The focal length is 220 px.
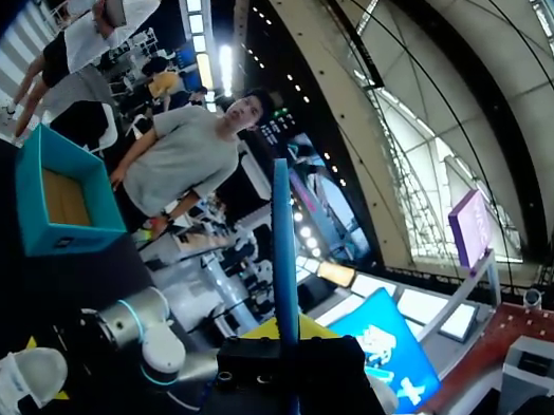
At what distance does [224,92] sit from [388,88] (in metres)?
4.95

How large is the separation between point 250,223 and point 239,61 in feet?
17.02

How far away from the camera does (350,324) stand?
1194 millimetres

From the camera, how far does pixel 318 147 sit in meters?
6.53

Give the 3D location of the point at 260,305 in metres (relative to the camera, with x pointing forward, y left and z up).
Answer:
(2.985, 0.251, -1.401)

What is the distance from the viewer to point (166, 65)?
3719 millimetres

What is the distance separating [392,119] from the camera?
5583 mm

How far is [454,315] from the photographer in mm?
1977

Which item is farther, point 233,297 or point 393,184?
point 393,184

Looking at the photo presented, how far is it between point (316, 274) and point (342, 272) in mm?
889

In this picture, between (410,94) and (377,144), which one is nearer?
(410,94)

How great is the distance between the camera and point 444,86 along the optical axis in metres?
3.89

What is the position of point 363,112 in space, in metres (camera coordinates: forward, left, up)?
(5.903, -2.494, 2.898)

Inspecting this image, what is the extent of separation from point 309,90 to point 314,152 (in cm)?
204.8

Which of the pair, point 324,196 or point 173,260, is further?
point 324,196

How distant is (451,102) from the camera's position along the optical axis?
155.75 inches

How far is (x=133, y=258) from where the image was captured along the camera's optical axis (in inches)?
32.07

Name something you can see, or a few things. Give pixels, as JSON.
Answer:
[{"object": "shoe", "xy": [10, 383]}, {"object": "insole", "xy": [285, 277]}]
